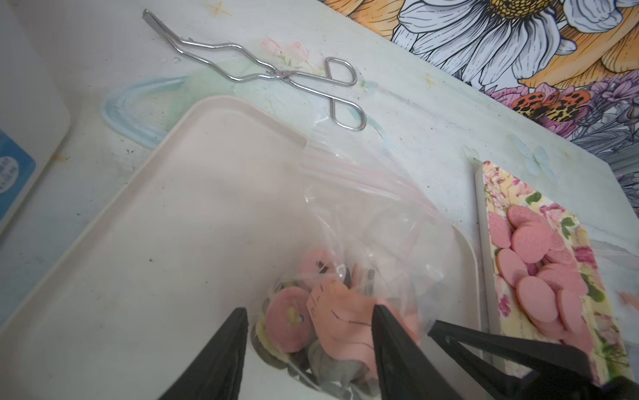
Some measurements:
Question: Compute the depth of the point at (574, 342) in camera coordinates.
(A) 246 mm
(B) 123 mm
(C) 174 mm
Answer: A

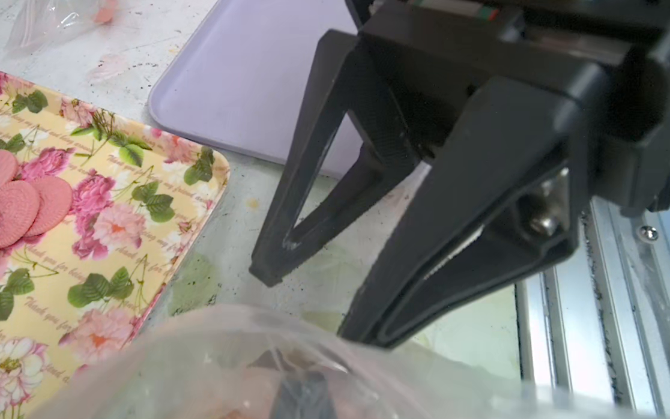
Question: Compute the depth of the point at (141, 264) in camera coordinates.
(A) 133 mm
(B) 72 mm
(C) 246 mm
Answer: C

